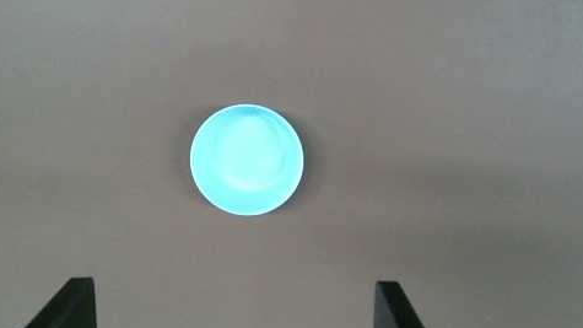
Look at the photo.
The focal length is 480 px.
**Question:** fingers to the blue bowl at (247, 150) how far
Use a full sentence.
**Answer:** Measured at the fingertips, my distance to the blue bowl is 14.8 inches.

